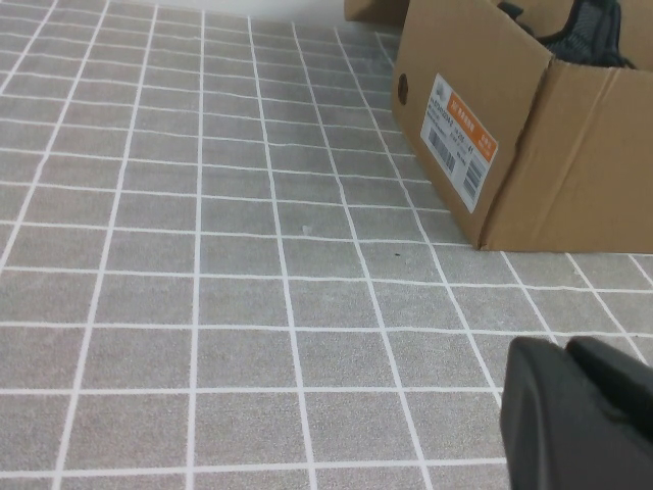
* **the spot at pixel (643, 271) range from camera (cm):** 41.6
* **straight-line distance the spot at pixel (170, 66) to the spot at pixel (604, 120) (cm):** 36.5
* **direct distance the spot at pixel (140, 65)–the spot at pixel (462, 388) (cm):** 39.9
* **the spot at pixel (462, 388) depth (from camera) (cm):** 30.6
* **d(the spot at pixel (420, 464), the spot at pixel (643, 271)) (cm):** 24.1
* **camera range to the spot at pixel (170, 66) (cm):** 54.8
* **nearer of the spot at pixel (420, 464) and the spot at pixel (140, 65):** spot at pixel (420, 464)
